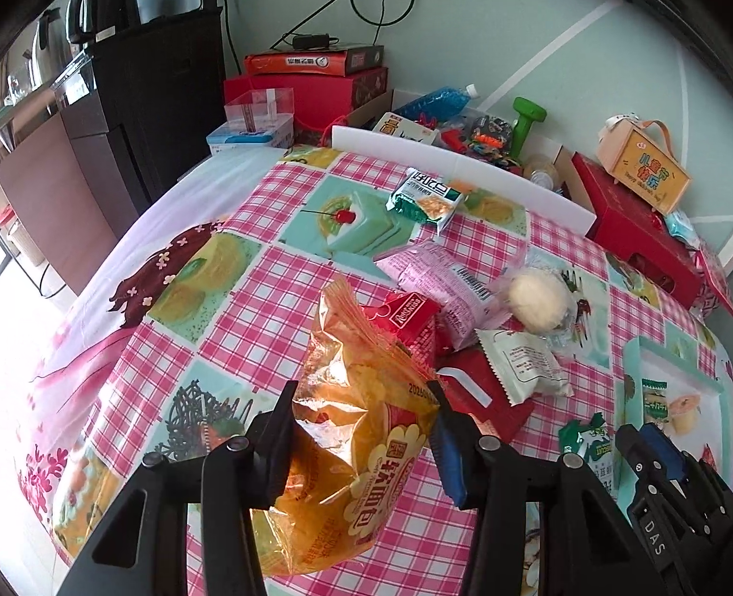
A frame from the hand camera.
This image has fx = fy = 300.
<question>depth of the spot at (259, 104)
Use m. Reply in plain English.</question>
<answer>That's 0.390 meters.</answer>
<question>Estimate the distance from the camera to the spot at (291, 267). Use m. Reply in plain English.</question>
<answer>Its depth is about 0.259 meters.</answer>
<question>please estimate depth for the spot at (465, 346)
Use m. Reply in plain English.</question>
<answer>It's about 0.213 meters away.</answer>
<question>Please tell me the depth of the spot at (575, 391) as seen from the camera. Use m. Reply in plain English.</question>
<answer>The camera is 0.209 meters from the spot at (575, 391).</answer>
